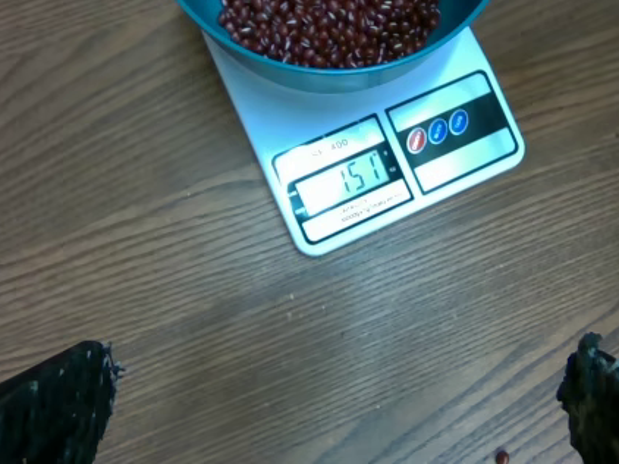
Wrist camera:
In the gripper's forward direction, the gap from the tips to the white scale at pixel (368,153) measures nineteen centimetres.
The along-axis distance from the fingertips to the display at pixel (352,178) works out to nineteen centimetres.
